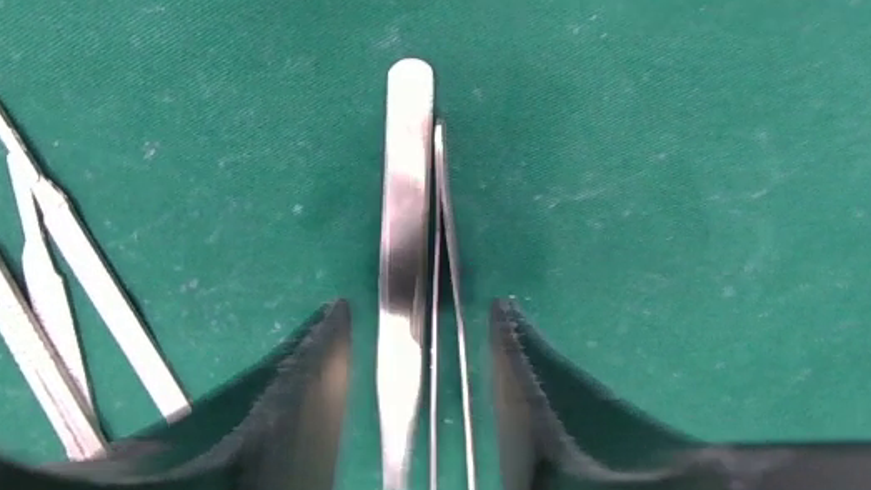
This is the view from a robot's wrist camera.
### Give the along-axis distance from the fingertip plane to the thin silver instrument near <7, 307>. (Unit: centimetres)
1.0cm

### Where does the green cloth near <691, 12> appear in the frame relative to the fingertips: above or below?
Above

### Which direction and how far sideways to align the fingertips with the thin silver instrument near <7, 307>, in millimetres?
Left: 108mm

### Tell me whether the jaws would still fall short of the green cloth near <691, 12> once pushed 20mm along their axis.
Yes

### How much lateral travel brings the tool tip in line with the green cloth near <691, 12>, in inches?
Right: 2.3in

